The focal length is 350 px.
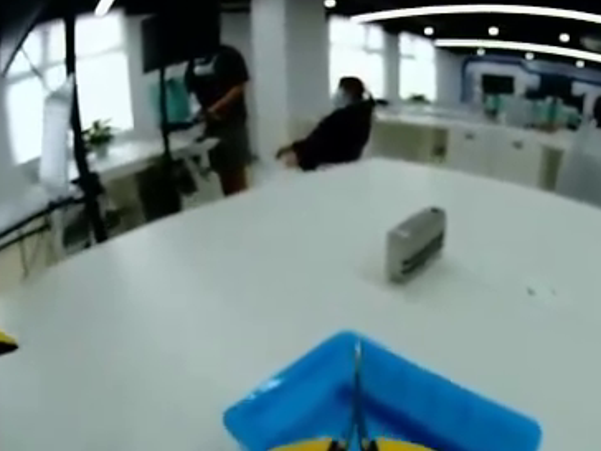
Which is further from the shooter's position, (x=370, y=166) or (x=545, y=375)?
(x=370, y=166)

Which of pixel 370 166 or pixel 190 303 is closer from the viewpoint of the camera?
pixel 190 303

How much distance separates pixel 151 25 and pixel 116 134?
2.524 m

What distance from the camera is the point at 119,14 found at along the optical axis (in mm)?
3202

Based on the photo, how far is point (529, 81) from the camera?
4.031 m

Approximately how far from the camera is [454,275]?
0.427 meters

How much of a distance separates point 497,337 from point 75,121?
945 millimetres

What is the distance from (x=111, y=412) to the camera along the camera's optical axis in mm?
254

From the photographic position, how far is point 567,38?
3.404 meters

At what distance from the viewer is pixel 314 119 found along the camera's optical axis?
3850 millimetres

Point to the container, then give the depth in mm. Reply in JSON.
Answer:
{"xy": [477, 433], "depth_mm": 180}

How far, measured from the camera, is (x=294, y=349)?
32.5cm

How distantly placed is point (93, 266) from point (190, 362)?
0.358 m

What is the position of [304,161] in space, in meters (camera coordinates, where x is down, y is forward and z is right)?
(-0.382, 2.068, 0.019)

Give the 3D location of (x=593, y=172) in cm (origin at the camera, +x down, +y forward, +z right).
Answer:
(-24.9, 100.3, 111.1)

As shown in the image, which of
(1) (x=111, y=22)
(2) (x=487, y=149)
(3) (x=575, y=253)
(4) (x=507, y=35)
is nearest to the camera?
(3) (x=575, y=253)

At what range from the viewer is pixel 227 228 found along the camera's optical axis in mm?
641

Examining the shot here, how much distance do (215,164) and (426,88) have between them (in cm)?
464.9
